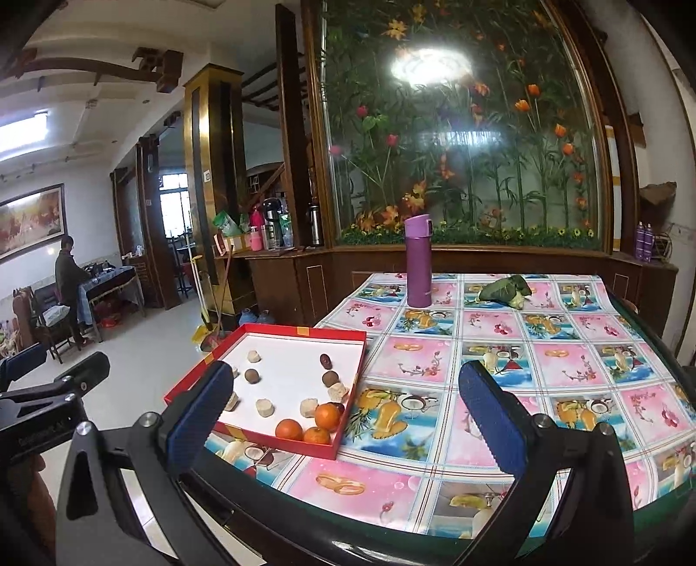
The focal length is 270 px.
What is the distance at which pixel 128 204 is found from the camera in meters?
3.348

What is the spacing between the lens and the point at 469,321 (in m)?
0.543

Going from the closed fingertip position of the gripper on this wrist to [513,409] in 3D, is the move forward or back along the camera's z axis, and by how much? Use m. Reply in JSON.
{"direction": "back", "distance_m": 0.061}

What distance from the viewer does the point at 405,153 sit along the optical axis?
140.9cm

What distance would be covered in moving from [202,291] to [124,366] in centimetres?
111.6

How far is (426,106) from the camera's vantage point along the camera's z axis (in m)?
1.256

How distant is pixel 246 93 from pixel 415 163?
10.711ft

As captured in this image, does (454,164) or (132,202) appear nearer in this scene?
(454,164)

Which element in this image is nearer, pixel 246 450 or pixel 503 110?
pixel 246 450

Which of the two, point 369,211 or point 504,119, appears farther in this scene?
point 369,211

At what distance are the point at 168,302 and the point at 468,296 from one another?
3900mm

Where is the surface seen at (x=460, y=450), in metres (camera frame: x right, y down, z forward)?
(0.132, 0.186, 0.243)

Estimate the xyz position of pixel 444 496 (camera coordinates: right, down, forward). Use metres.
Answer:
(0.098, 0.205, 0.189)

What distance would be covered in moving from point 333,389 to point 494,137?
5.020 feet

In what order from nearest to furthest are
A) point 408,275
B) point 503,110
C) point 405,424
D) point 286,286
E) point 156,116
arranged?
point 405,424
point 408,275
point 503,110
point 286,286
point 156,116

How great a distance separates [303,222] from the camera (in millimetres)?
1827

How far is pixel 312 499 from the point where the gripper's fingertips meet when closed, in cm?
19.7

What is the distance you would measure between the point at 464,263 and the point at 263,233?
4.667ft

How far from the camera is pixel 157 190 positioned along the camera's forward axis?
9.567 ft

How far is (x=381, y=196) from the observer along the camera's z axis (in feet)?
5.135

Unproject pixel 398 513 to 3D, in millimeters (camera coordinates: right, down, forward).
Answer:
(50, 213, 181)

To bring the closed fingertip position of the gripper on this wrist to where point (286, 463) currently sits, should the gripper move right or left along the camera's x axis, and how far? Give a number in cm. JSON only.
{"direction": "left", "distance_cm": 6.8}

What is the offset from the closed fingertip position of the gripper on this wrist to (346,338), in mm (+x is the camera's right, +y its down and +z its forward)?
(3, 59, 368)

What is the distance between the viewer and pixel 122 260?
359.4 cm

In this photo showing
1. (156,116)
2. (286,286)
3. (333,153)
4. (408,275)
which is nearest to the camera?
(408,275)

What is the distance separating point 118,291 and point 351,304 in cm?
426.7

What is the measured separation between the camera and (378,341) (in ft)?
1.694
